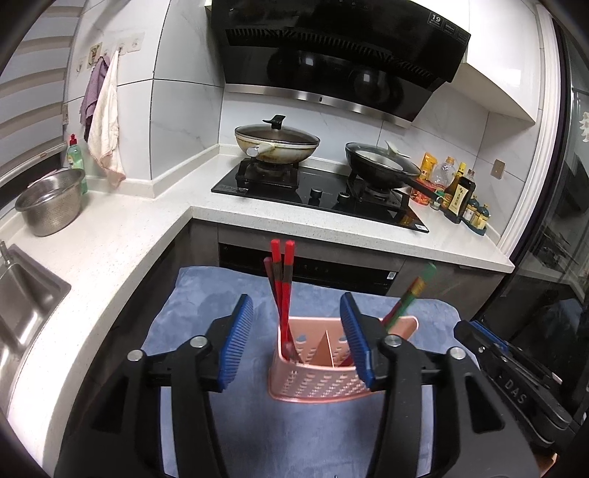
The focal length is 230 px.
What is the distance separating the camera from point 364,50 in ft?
1.90

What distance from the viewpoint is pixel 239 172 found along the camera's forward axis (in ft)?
2.53

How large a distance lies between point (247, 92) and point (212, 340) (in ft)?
3.53

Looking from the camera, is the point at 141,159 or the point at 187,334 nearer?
the point at 187,334

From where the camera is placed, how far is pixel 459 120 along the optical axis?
0.87 m

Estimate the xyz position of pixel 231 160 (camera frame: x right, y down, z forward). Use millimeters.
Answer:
(-297, -368, 991)

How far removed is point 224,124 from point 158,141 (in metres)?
0.54

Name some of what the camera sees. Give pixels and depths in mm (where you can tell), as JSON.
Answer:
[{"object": "pink utensil holder", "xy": [313, 382], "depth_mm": 230}, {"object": "white countertop", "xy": [110, 242], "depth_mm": 388}, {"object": "red chopsticks", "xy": [281, 283], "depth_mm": 211}, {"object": "steel colander", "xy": [50, 202]}, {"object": "lidded wok", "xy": [278, 143], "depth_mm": 678}, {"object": "sink", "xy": [22, 309]}]

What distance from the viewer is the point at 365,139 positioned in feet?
3.30

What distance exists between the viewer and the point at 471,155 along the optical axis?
96.9 centimetres

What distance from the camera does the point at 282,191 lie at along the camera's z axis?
75.6cm

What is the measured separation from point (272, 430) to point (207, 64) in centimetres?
108.3

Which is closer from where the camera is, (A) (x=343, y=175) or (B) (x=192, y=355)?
(B) (x=192, y=355)

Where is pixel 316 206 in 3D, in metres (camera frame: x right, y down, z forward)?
(0.067, -0.101, 0.700)

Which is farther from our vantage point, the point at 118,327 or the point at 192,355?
the point at 118,327

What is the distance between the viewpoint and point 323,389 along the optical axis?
9.77 inches

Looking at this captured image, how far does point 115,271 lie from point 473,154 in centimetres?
163.9

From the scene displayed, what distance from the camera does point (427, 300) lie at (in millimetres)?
506
